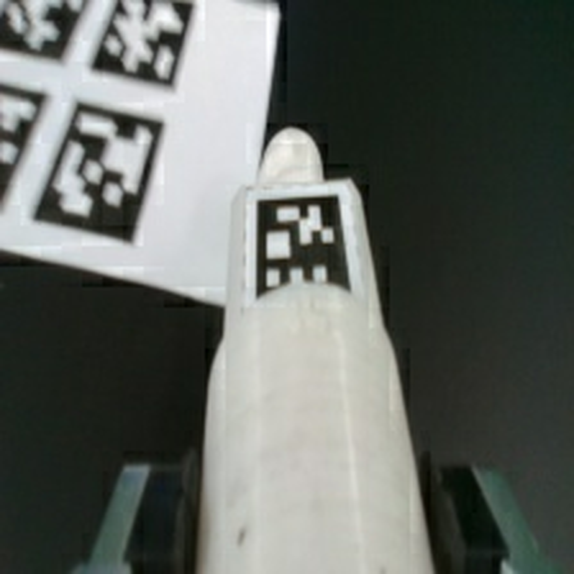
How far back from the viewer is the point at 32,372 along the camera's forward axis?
14.5cm

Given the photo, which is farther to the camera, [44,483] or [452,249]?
[452,249]

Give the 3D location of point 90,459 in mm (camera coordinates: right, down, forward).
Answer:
(-67, 33, 135)

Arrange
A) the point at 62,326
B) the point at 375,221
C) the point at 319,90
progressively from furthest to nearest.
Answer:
the point at 319,90
the point at 375,221
the point at 62,326

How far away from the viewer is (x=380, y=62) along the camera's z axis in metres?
0.218

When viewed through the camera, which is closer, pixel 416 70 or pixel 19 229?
pixel 19 229

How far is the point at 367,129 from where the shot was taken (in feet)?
0.651

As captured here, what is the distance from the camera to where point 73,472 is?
133 mm

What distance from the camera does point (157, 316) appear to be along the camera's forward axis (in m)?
0.156

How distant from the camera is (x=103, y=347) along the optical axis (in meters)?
0.150

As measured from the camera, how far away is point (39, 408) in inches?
5.54

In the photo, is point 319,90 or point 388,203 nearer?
point 388,203

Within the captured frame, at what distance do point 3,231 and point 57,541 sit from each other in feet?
0.275

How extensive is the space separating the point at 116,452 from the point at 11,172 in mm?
96

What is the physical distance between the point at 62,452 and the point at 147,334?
0.114 ft

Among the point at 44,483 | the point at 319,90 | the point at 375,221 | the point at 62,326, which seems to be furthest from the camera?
the point at 319,90

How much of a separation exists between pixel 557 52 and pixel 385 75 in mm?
102

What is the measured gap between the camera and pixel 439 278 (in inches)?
6.57

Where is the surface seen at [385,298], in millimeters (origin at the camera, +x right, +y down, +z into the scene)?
(38, 4, 162)

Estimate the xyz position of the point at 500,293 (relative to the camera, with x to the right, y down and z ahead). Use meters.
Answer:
(0.086, 0.003, 0.166)

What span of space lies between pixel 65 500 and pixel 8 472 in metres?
0.020

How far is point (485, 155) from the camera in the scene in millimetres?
196

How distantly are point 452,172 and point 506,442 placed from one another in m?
0.077
